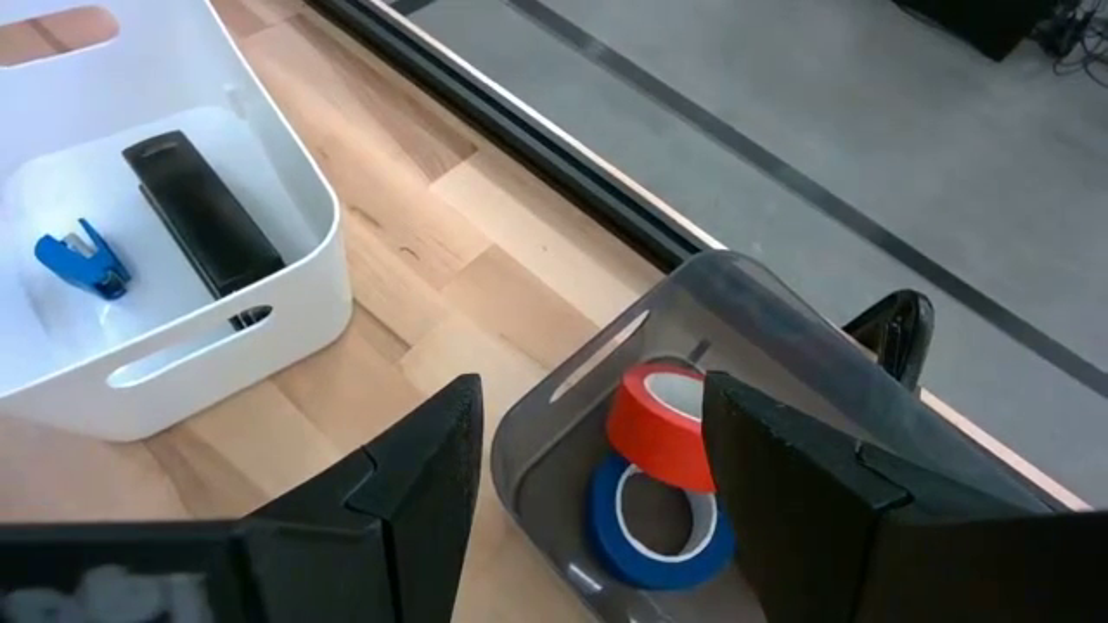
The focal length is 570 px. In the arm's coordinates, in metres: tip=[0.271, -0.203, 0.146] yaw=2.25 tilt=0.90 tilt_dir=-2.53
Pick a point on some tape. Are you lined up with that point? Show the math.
Tape: at (655, 440)
Going straight down, the gripper lands at: (545, 537)
Gap right in the picture ≈ 0.038 m
Gap up in the picture ≈ 0.028 m
Picture right, in the arm's axes = (cos(yaw), sin(yaw)) = (cos(2.25), sin(2.25)) = (-0.628, 0.778)
Picture up, in the arm's axes = (-sin(yaw), cos(yaw)) = (-0.778, -0.628)
Move = gap right * picture right + gap up * picture up = 0.038 * (-0.628, 0.778) + 0.028 * (-0.778, -0.628) = (-0.046, 0.012) m
Target = tip + move = (0.271, -0.203) + (-0.046, 0.012) = (0.225, -0.191) m
Length of the move = sqrt((-0.046)^2 + 0.012^2) = 0.048 m
Lined up (within 0.02 m)? 0.048 >= 0.02, so no
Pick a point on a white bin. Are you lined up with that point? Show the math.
White bin: at (122, 364)
Going straight down, the gripper lands at: (545, 537)
Gap right in the picture ≈ -0.149 m
Gap up in the picture ≈ 0.040 m
Picture right, in the arm's axes = (cos(yaw), sin(yaw)) = (cos(2.25), sin(2.25)) = (-0.628, 0.778)
Picture up, in the arm's axes = (-sin(yaw), cos(yaw)) = (-0.778, -0.628)
Move = gap right * picture right + gap up * picture up = -0.149 * (-0.628, 0.778) + 0.040 * (-0.778, -0.628) = (0.062, -0.141) m
Target = tip + move = (0.271, -0.203) + (0.062, -0.141) = (0.333, -0.344) m
Length of the move = sqrt(0.062^2 + (-0.141)^2) = 0.154 m
Lined up (within 0.02 m)? 0.154 >= 0.02, so no
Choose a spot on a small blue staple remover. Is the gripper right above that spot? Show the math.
Small blue staple remover: at (87, 265)
Going straight down, the gripper lands at: (545, 537)
Gap right in the picture ≈ -0.213 m
Gap up in the picture ≈ 0.107 m
Picture right, in the arm's axes = (cos(yaw), sin(yaw)) = (cos(2.25), sin(2.25)) = (-0.628, 0.778)
Picture up, in the arm's axes = (-sin(yaw), cos(yaw)) = (-0.778, -0.628)
Move = gap right * picture right + gap up * picture up = -0.213 * (-0.628, 0.778) + 0.107 * (-0.778, -0.628) = (0.051, -0.233) m
Target = tip + move = (0.271, -0.203) + (0.051, -0.233) = (0.322, -0.436) m
Length of the move = sqrt(0.051^2 + (-0.233)^2) = 0.239 m
Lined up (within 0.02 m)? 0.239 >= 0.02, so no
